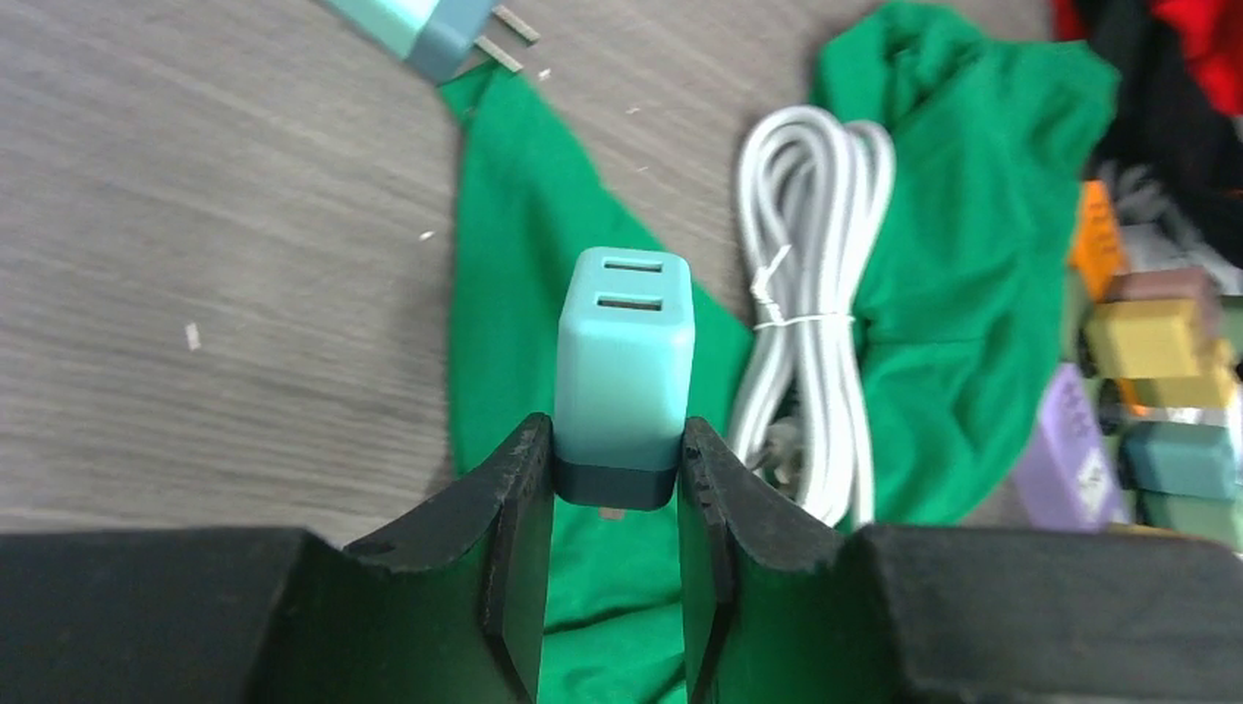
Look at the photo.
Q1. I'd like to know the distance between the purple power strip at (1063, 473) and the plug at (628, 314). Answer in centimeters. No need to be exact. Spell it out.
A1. thirty-five centimetres

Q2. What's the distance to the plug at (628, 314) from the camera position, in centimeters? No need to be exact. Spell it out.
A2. eleven centimetres

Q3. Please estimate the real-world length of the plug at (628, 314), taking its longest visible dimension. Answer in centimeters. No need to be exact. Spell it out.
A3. five centimetres

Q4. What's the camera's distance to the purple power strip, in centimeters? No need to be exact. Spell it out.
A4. thirty-five centimetres

